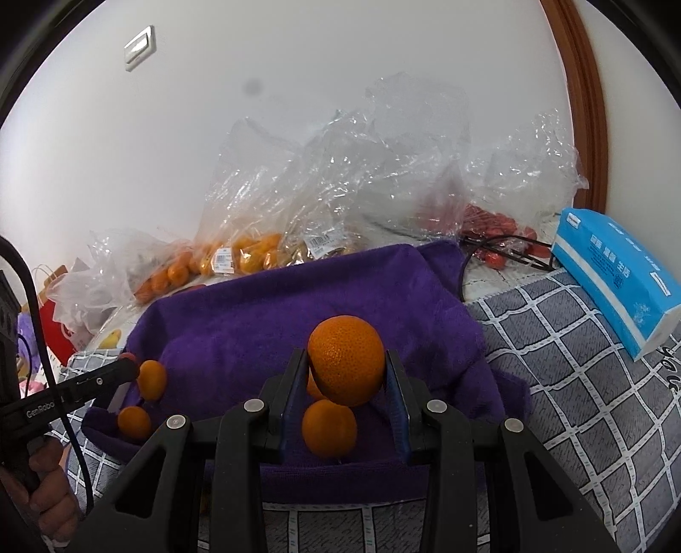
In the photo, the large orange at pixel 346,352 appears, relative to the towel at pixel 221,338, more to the right.
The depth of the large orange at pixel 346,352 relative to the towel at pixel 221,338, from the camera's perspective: closer.
